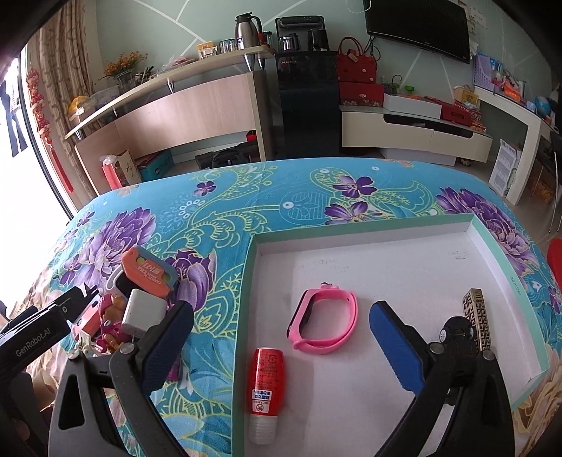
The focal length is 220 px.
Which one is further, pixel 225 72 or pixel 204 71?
pixel 225 72

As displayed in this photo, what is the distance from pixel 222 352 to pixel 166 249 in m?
0.168

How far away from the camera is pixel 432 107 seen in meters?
0.930

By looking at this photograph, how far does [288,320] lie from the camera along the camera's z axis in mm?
181

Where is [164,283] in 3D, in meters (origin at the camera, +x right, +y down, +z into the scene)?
(-0.125, 0.045, 0.207)

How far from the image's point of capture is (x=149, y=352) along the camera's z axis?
0.201ft

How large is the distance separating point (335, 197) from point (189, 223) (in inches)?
8.43

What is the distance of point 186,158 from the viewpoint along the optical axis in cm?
159.8

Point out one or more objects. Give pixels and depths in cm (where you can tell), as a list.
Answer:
- gold-and-black patterned case (477, 316)
- pink watch band (324, 324)
- shallow mint-edged box (492, 242)
- flowered cloth (218, 225): 28.6 cm
- clear cap (263, 430)
- white adapter (144, 310): 17.1 cm

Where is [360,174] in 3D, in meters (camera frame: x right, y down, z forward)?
(0.132, -0.110, 0.325)

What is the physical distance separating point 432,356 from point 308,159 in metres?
0.386

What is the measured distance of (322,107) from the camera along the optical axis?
1000 mm

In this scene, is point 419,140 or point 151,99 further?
point 151,99

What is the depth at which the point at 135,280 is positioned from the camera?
0.646ft

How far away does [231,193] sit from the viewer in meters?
0.330

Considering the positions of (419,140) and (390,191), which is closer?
(390,191)

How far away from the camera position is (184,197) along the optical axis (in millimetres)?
347

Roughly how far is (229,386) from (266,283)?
106 mm
